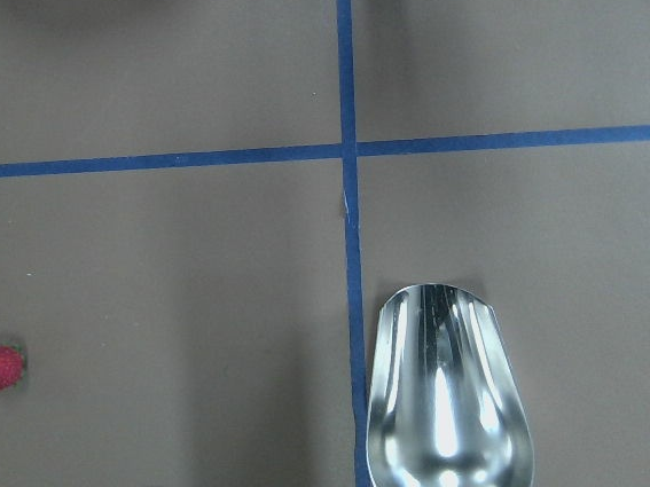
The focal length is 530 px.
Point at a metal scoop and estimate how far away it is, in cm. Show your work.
Location: (445, 395)
Edges: (370, 385), (516, 385)
Size in pixels = 516 - 370 = 146 px
Actual size ≈ 9.0 cm
Depth = focal length · actual size / size in pixels = 530 · 9.0 / 146 = 32.7 cm
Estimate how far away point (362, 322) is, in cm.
36.0
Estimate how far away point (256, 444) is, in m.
0.367
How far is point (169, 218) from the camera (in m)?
0.381
